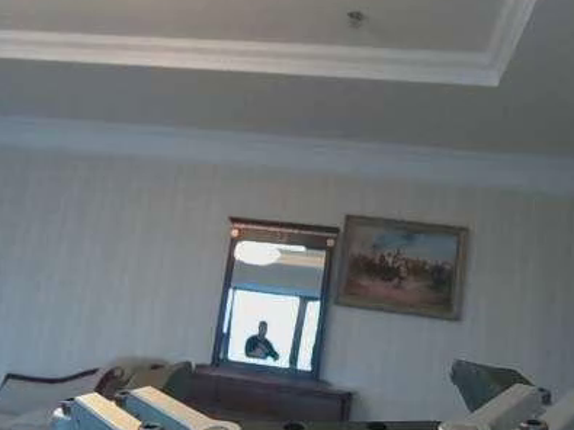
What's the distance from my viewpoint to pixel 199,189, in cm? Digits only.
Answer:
406.7
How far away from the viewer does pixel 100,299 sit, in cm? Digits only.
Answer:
396.7
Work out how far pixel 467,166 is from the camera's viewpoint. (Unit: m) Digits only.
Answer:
3.840
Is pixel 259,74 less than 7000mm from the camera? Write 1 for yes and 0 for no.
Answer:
1
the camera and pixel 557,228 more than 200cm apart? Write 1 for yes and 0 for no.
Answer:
1
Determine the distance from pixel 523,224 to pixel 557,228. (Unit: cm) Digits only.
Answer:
20.9
